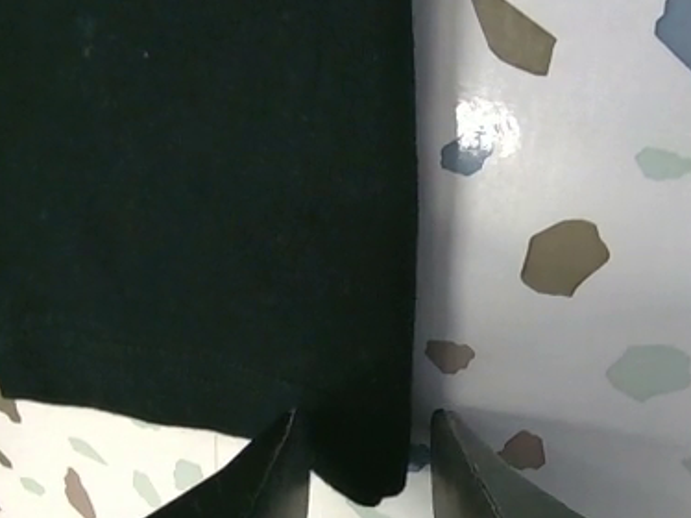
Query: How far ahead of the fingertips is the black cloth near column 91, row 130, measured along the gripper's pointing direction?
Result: About 5.4 cm.
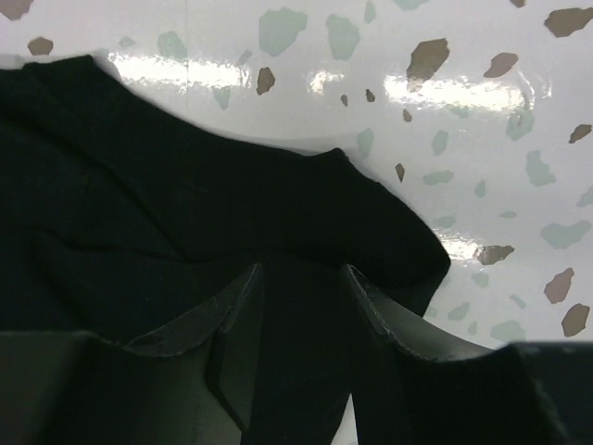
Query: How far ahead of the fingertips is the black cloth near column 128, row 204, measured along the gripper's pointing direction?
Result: About 5.3 cm.
